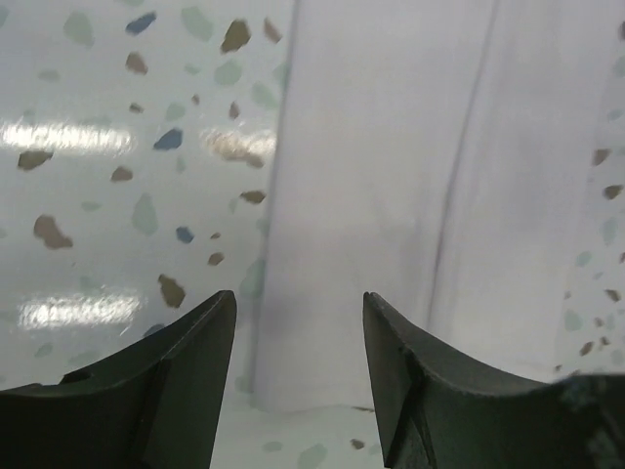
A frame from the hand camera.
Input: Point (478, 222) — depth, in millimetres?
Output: 253
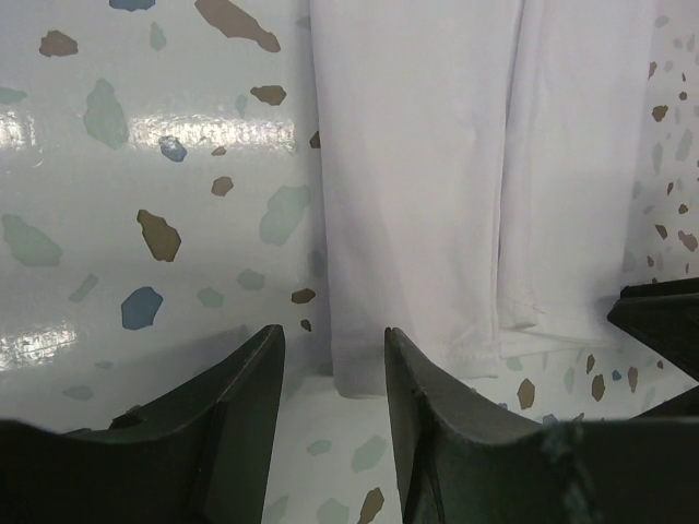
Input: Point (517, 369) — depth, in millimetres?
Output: 241
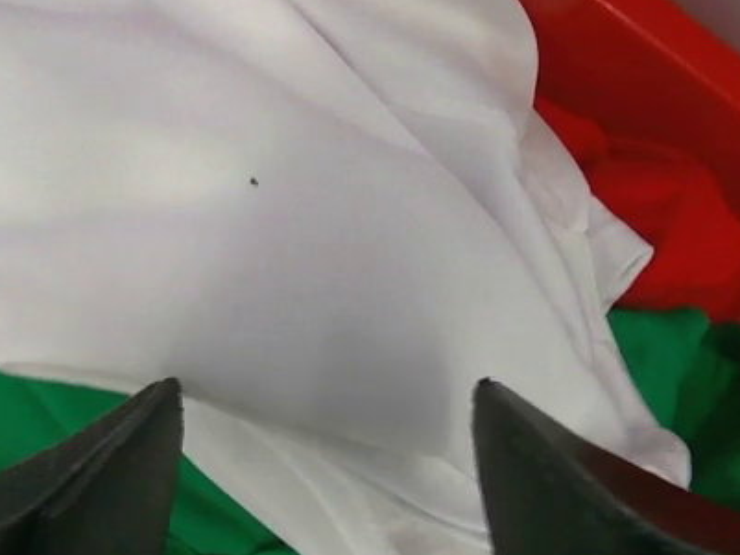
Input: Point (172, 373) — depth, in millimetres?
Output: 160
